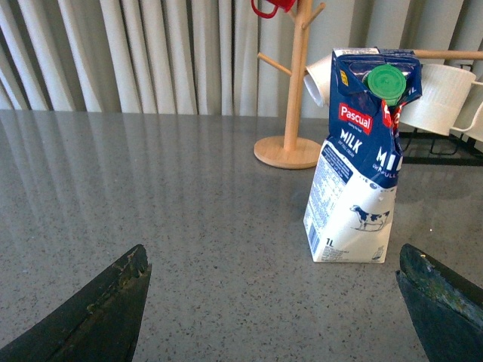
### Tell me whether the green cap sits left of the fingers. (yes/no)
No

### sideways move needed to align with the red cup? A rough figure will do.
Right 0.03 metres

### Camera distance of the red cup? A rough figure will do.
0.44 metres

### Please tell me how far I should go up or down in the end effector's frame to center on the red cup. A rough figure will do.
Up 0.07 metres

### Estimate the distance from the fingertips to the wooden mug tree at <289, 151>. A rough figure will do.
0.44 metres

### Would a 0.1 metres advance of the TCP along its approach vector fall short of the green cap? (yes/no)
Yes

